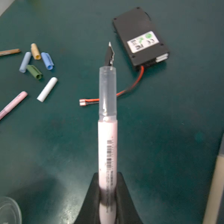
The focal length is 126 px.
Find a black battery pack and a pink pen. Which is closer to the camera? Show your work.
Black battery pack: pixel (134, 25), depth ≈ 26.1 cm
Pink pen: pixel (107, 145), depth ≈ 8.0 cm
Comparison: 8.0 < 26.1
Closer to the camera: pink pen
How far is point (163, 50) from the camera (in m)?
0.223
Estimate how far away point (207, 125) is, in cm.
18.5
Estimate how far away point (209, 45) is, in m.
0.233
